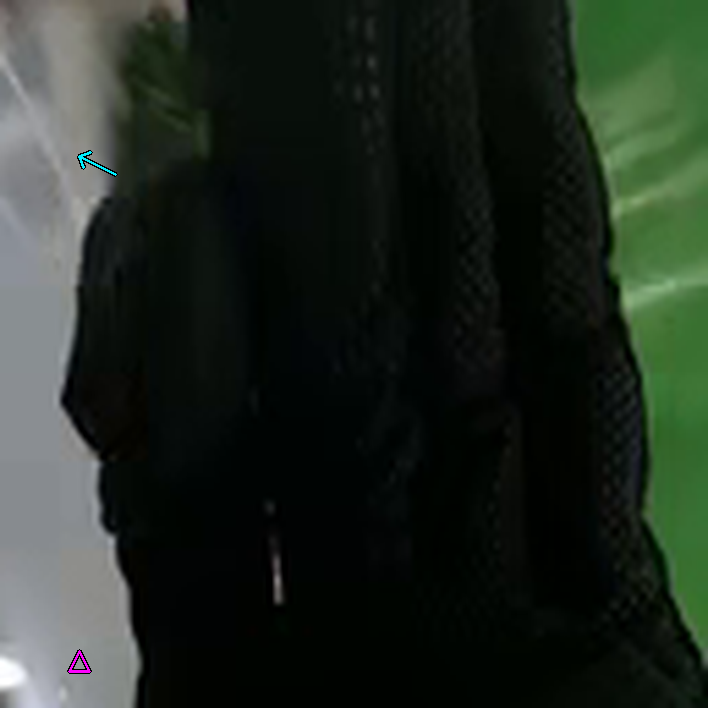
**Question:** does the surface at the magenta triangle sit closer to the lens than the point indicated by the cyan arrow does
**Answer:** no

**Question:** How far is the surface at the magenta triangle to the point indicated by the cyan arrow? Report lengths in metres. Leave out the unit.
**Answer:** 1.58

